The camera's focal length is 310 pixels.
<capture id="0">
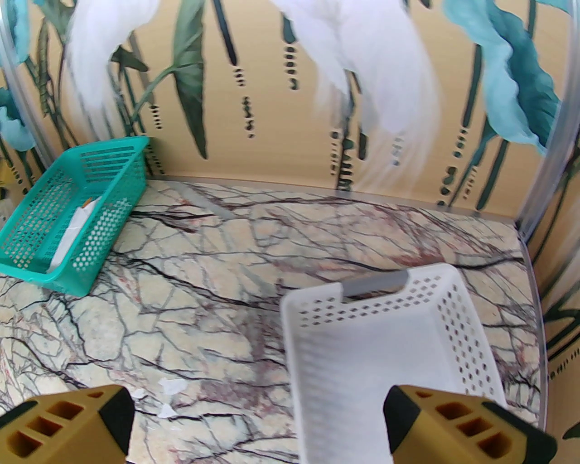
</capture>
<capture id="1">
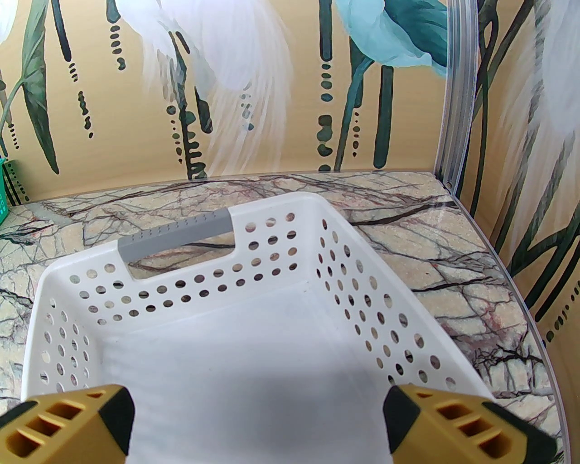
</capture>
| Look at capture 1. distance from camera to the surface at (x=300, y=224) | 8.7 inches |
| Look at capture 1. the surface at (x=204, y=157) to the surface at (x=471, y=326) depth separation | 9.6 inches |
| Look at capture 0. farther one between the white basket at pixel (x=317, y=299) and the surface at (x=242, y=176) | the surface at (x=242, y=176) |
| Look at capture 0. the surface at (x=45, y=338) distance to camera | 14.9 inches |
